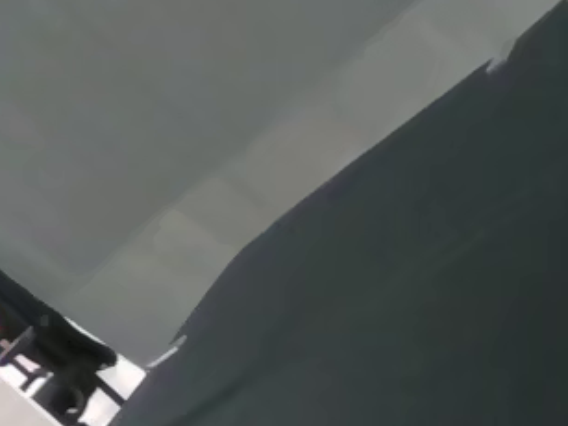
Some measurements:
Pick the nearer of the spot at pixel (337, 249) and the spot at pixel (470, 275). Tell me briefly. The spot at pixel (470, 275), by the look of it.
Taking depth into account, what's the distance between the spot at pixel (6, 50) and the spot at pixel (470, 275)? Tell me briefly. Roughly 78.6 centimeters in a straight line.
At what distance from the camera does the spot at pixel (84, 202) appear? Answer in a sentence. The camera is 123.2 centimeters from the spot at pixel (84, 202).
